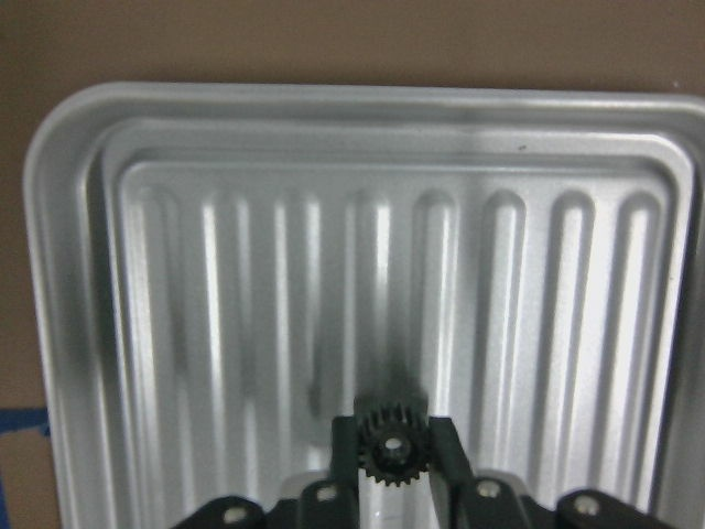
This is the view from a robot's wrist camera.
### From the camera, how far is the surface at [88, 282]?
Along the camera's viewing axis, the surface at [88, 282] is 15.0 cm out.

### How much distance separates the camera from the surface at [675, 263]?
The surface at [675, 263] lies at roughly 15.8 cm from the camera.

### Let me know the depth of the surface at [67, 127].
The surface at [67, 127] is at a depth of 13.3 cm.

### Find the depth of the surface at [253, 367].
The surface at [253, 367] sits 15.8 cm from the camera.

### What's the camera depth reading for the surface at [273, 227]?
Seen from the camera, the surface at [273, 227] lies at a depth of 15.0 cm.

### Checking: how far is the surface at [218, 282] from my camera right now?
Measured from the camera, the surface at [218, 282] is 15.2 cm away.

